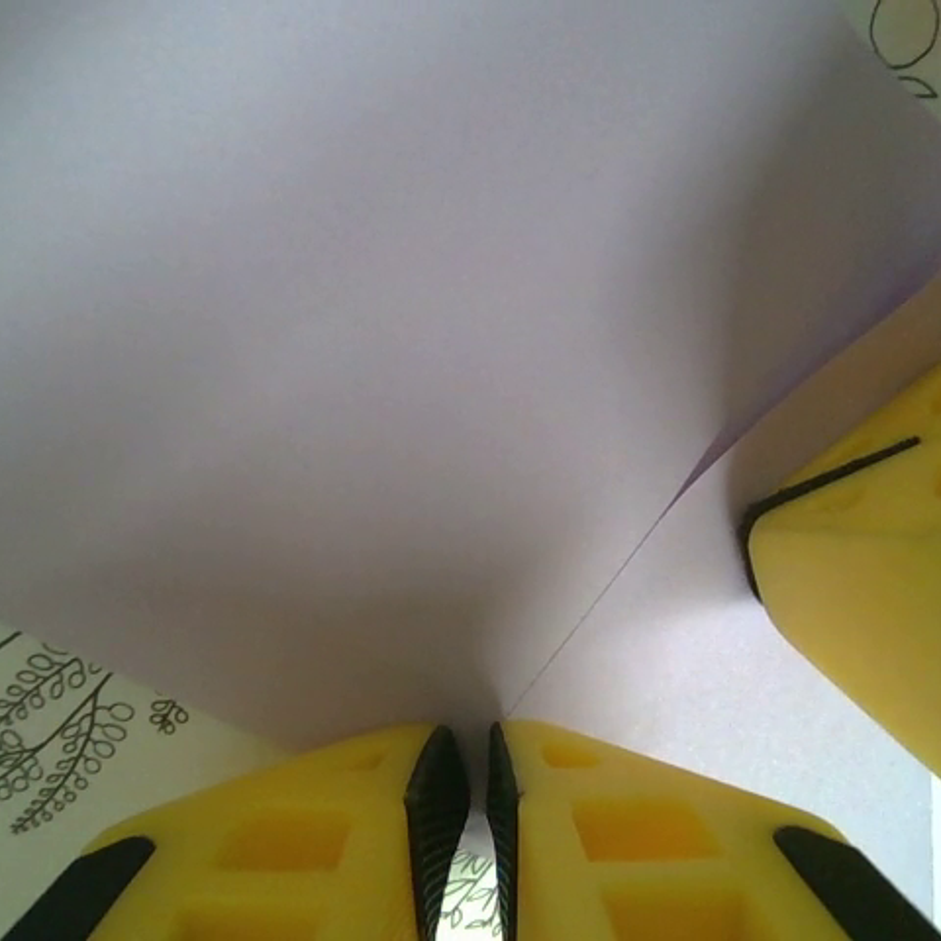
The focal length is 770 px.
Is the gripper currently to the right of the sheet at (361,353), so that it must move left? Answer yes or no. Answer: Yes
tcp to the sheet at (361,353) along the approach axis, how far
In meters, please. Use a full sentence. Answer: The gripper's remaining advance to be level with the sheet at (361,353) is 0.007 meters.
